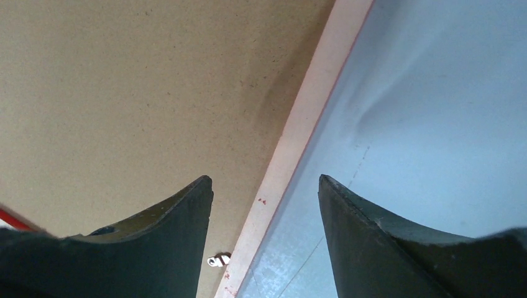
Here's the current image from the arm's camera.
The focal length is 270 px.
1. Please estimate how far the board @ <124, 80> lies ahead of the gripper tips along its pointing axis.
About 79mm
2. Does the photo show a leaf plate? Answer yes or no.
No
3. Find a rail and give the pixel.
<311, 105>
